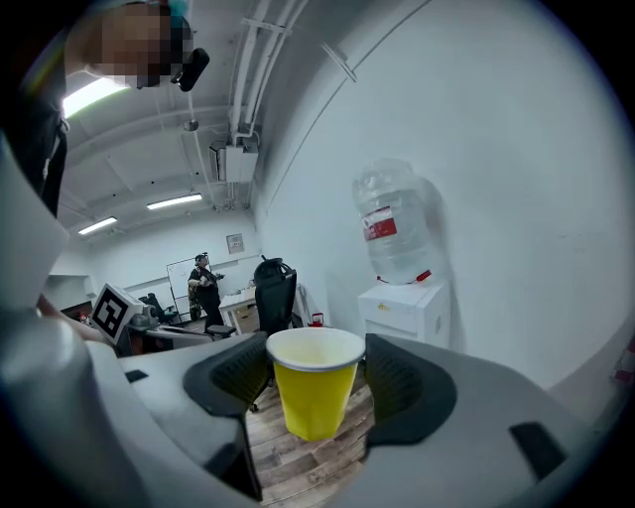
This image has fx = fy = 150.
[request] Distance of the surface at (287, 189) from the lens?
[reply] 170.3 centimeters
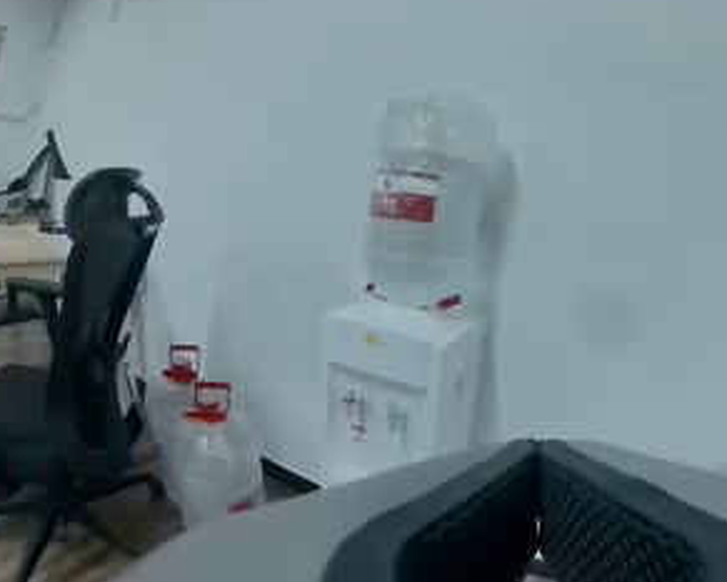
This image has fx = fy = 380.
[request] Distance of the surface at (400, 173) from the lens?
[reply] 74.4 centimeters
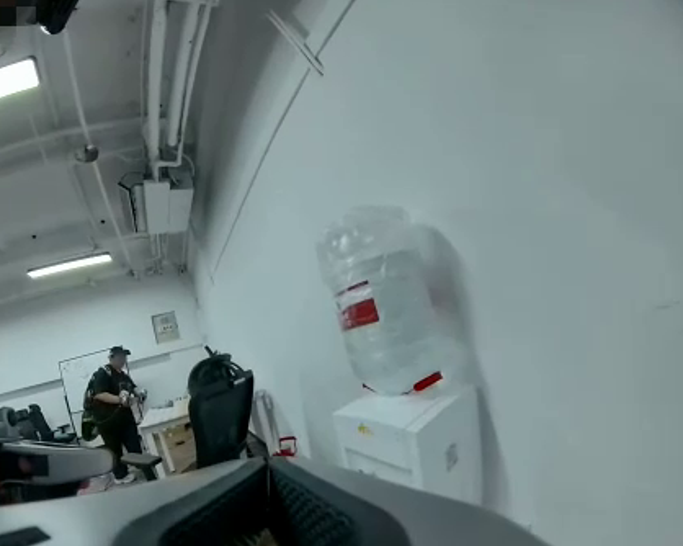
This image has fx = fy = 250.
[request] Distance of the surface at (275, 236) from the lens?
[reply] 135.5 centimeters
